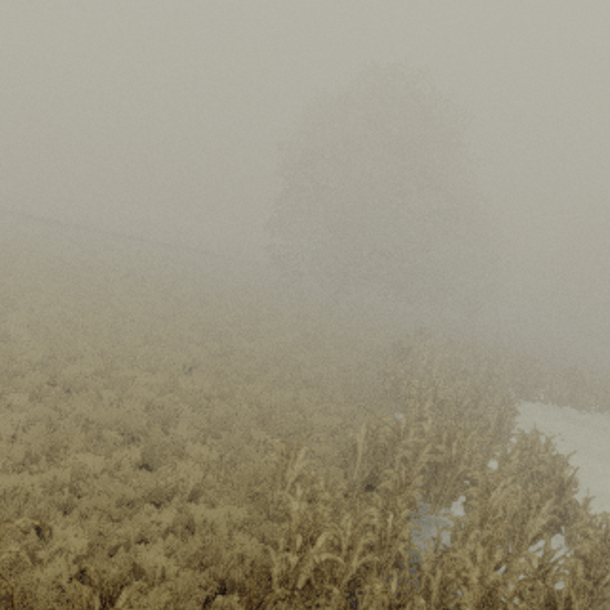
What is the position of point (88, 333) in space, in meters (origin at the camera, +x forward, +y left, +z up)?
(18.29, 6.31, -0.84)

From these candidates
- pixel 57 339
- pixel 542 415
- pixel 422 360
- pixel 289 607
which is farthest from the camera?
pixel 542 415

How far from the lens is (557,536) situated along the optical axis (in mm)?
13919

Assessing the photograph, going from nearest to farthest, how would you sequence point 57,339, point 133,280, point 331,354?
point 57,339, point 331,354, point 133,280

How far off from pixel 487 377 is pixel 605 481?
7612mm

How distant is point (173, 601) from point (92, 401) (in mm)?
5926

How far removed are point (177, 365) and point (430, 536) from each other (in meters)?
8.31

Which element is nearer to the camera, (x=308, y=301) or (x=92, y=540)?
(x=92, y=540)

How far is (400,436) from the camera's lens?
13.0 metres

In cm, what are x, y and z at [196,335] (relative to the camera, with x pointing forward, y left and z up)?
(2249, 388, -112)

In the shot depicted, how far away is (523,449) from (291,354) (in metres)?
9.42

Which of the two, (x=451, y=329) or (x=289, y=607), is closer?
(x=289, y=607)

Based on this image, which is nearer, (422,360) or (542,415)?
(422,360)

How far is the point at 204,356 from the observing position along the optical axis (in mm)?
19435

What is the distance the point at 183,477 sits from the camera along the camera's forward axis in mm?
10945

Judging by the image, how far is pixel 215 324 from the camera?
26.8m

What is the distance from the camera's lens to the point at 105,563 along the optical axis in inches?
307

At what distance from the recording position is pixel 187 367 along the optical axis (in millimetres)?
18220
